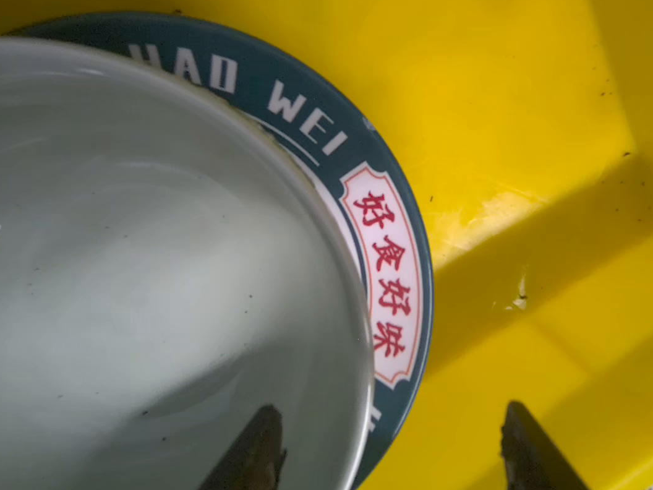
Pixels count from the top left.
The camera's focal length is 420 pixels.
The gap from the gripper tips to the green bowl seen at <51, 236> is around 13.0cm.
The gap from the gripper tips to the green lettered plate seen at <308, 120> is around 10.2cm.
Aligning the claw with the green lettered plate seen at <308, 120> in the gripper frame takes 2.8cm to the left and 3.9cm up.
